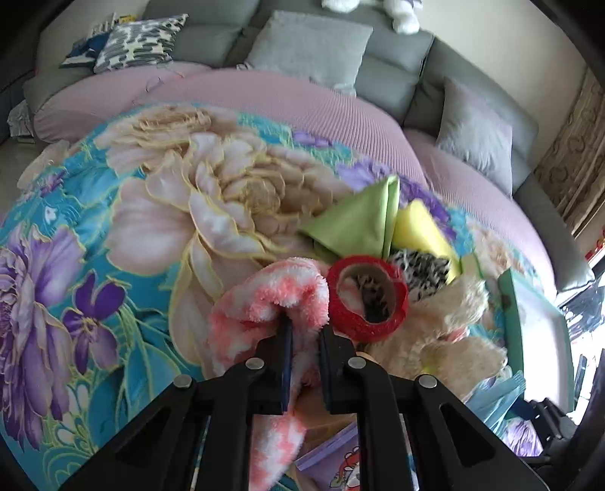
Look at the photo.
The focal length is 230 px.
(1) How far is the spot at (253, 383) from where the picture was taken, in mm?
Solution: 65 mm
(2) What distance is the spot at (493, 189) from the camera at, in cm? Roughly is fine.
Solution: 56 cm
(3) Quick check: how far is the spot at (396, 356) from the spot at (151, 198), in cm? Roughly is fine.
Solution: 23 cm
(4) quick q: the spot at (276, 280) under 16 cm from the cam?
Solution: Yes
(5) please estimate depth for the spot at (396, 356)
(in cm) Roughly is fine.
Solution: 13 cm
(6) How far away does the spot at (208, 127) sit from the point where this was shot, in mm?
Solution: 267 mm
